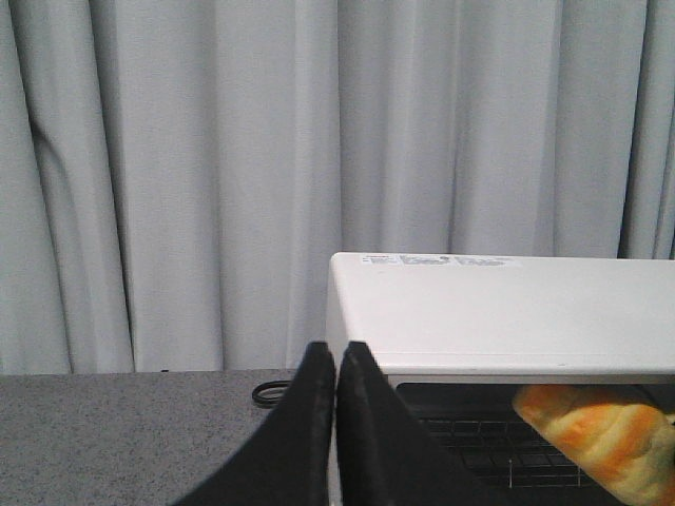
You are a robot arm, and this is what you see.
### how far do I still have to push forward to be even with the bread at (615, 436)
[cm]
15.4 centimeters

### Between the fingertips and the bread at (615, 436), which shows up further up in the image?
the fingertips

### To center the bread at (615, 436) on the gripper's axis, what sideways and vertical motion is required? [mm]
right by 170 millimeters, down by 156 millimeters

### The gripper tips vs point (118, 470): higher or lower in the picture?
higher

